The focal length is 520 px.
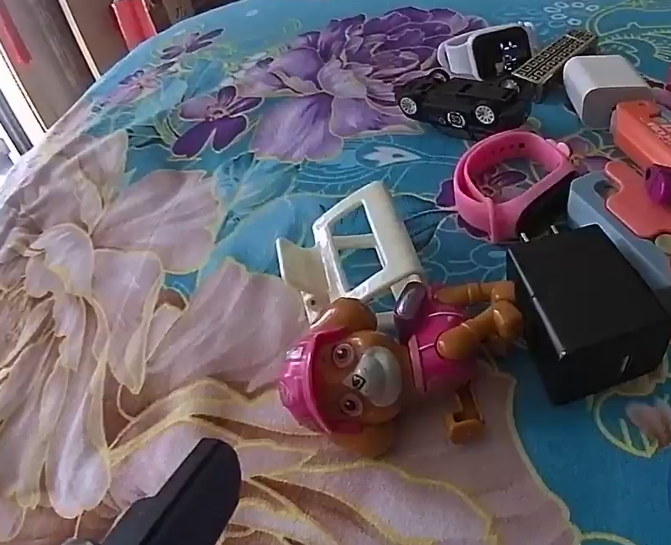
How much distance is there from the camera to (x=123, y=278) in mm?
257

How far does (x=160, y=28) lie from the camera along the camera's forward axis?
1275 millimetres

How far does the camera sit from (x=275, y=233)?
0.244 m

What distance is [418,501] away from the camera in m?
0.146

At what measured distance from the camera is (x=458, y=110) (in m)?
0.241

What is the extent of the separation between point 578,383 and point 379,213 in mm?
93

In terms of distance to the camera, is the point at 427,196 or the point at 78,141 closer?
the point at 427,196

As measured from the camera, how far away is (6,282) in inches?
11.31

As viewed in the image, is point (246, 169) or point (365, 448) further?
point (246, 169)

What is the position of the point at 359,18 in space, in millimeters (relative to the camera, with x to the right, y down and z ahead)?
(12, -219, 410)

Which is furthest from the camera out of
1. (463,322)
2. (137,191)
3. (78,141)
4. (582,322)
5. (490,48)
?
(78,141)

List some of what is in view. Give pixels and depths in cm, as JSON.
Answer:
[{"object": "black charger", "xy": [589, 318], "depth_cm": 14.0}]

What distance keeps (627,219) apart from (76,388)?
253 millimetres

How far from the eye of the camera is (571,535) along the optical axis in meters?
0.124

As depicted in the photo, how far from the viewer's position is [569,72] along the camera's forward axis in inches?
10.03

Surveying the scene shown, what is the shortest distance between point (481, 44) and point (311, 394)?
0.239 metres

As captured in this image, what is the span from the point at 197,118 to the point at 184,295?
0.532 ft

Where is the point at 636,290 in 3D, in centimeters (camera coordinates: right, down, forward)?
(9.3, 0.5, 14.1)
